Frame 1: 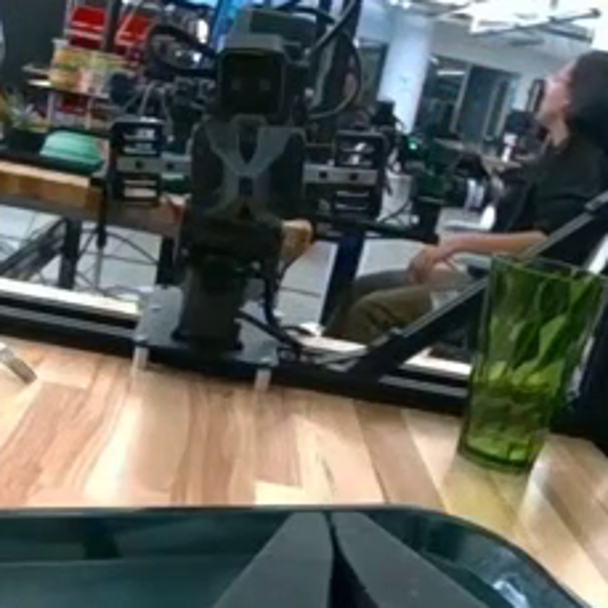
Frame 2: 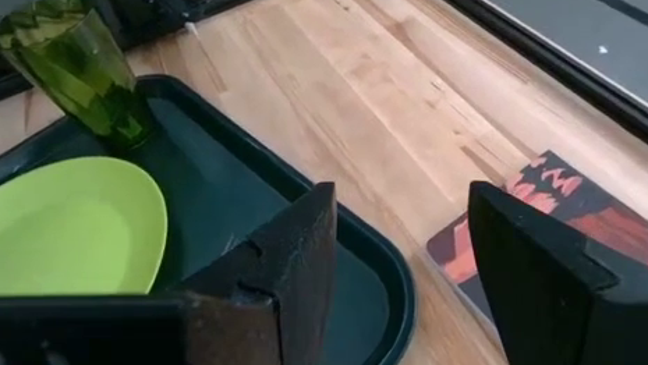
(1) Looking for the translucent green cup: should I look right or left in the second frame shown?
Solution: Left.
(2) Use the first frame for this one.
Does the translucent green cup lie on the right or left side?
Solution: Right.
